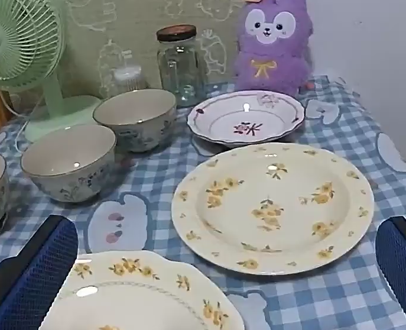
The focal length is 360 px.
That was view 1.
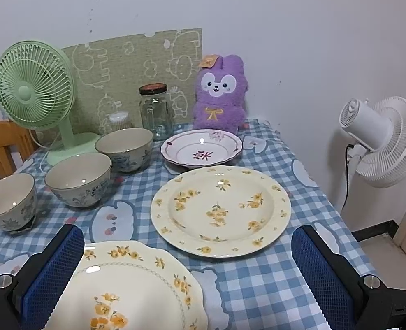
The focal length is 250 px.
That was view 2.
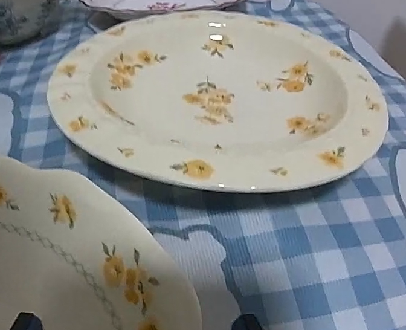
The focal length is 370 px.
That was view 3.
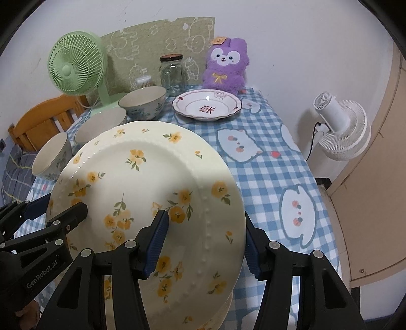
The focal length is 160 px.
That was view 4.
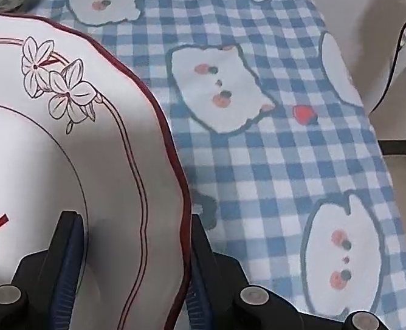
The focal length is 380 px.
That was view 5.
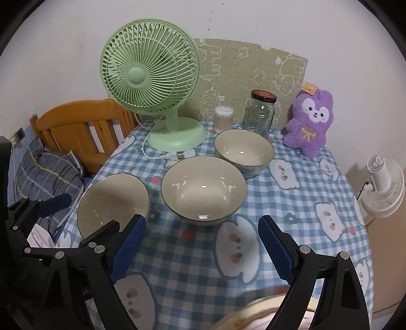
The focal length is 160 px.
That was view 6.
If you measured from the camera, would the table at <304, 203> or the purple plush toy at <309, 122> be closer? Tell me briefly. It's the table.
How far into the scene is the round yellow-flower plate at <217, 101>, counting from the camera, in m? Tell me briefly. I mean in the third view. It's 0.242 m away.
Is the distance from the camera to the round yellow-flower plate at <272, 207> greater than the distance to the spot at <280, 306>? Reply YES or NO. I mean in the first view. YES.
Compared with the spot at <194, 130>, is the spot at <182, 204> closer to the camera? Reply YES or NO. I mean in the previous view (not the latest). YES.
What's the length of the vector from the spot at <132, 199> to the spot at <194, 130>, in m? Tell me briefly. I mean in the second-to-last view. About 0.183 m, straight-line.
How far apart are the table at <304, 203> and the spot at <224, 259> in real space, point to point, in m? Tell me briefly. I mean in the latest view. Around 0.212 m, point to point.
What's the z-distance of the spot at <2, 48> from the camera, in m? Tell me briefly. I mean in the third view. I'd say 0.334 m.
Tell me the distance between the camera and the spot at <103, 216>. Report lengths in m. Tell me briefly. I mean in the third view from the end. Depth: 0.130 m.
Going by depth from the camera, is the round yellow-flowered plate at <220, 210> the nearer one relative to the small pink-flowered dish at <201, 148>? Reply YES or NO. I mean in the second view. YES.
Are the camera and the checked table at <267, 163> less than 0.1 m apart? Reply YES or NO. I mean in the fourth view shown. NO.
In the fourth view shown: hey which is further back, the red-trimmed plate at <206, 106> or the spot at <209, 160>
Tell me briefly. The red-trimmed plate at <206, 106> is the more distant one.
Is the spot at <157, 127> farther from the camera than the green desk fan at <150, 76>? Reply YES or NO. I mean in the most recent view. YES.
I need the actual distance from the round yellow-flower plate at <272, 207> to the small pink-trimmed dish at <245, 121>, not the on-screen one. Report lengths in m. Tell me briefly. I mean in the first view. 0.212 m or so.
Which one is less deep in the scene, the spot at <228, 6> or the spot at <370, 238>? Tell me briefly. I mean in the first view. That's the spot at <370, 238>.
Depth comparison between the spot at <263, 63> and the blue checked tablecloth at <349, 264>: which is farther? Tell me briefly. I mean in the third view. The farther one is the spot at <263, 63>.
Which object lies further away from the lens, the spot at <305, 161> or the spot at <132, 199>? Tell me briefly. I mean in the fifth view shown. Farther: the spot at <305, 161>
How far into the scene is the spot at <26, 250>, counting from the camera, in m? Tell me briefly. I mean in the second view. About 0.320 m from the camera.
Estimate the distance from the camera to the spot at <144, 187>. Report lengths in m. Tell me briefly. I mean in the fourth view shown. The spot at <144, 187> sits about 0.140 m away.
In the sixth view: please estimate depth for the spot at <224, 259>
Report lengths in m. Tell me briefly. 0.212 m from the camera.
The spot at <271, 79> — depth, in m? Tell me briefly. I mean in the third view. It's about 0.261 m away.
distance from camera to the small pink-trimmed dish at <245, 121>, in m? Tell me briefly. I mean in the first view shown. The small pink-trimmed dish at <245, 121> sits about 0.569 m away.
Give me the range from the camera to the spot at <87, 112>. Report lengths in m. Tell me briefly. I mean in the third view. That's 0.182 m.
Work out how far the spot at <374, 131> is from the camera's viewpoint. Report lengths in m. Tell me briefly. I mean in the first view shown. Approximately 0.488 m.
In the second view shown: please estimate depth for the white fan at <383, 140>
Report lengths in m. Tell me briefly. 0.591 m from the camera.
